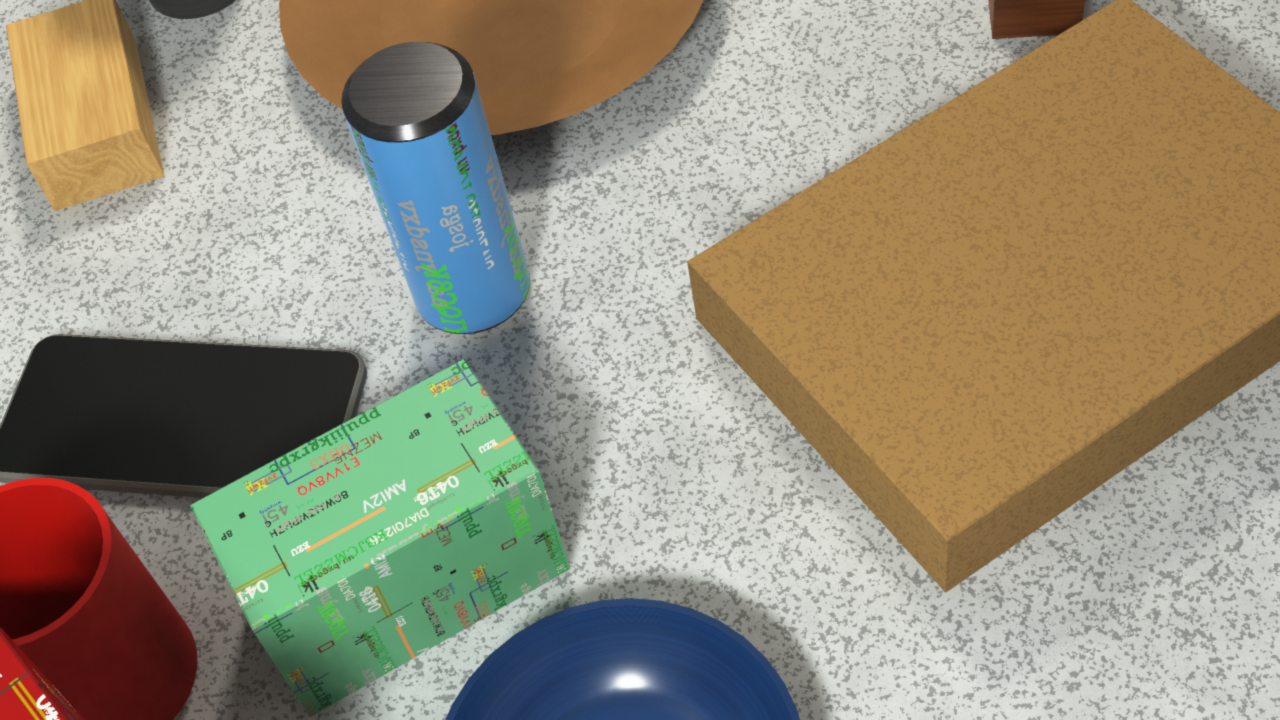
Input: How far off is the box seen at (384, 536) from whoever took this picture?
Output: 63.9 cm.
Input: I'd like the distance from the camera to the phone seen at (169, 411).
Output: 76.9 cm.
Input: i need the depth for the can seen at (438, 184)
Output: 70.0 cm.
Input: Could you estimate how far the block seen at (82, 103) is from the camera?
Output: 84.8 cm.
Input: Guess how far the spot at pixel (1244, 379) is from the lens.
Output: 71.5 cm.
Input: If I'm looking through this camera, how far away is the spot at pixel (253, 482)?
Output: 66.0 cm.
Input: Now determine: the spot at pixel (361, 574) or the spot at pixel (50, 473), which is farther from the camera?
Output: The spot at pixel (50, 473).
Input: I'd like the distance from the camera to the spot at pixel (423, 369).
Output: 77.6 cm.
